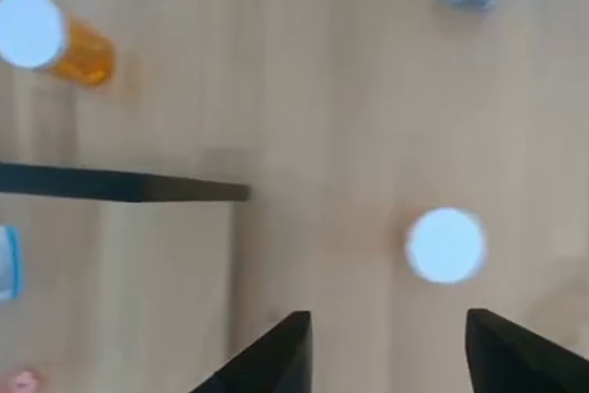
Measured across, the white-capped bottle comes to five centimetres.
